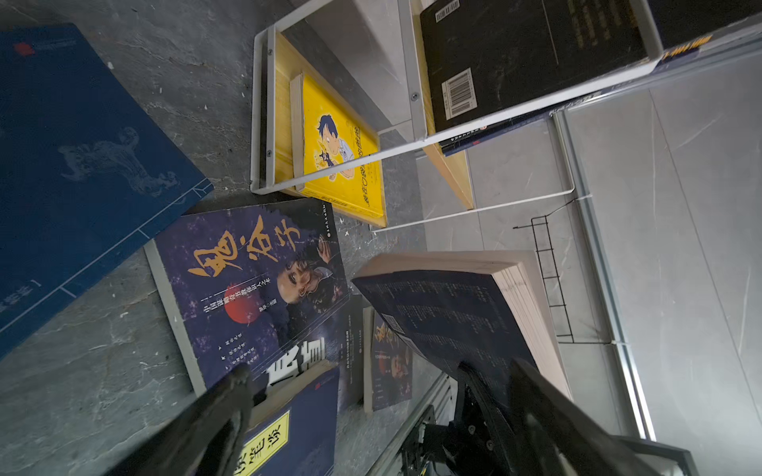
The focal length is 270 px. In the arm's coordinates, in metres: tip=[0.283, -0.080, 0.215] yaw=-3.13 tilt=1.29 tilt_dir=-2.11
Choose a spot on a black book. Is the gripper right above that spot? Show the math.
Black book: pixel (297, 363)
Spot straight below the gripper: (118, 380)
Error right in the picture ~ 0.153 m
Error up in the picture ~ 0.017 m
Picture right, in the arm's axes = (cos(yaw), sin(yaw)) = (cos(-3.13), sin(-3.13)) = (-1.000, -0.012)
Picture up, in the arm's axes = (-sin(yaw), cos(yaw)) = (0.012, -1.000)
Move = error right * picture right + error up * picture up = 0.153 * (-1.000, -0.012) + 0.017 * (0.012, -1.000) = (-0.153, -0.019) m
Goal = tip + move = (0.283, -0.080) + (-0.153, -0.019) = (0.130, -0.099) m
Length of the move = sqrt((-0.153)**2 + (-0.019)**2) = 0.154 m
Lined up (within 0.02 m)? 0.154 >= 0.02, so no
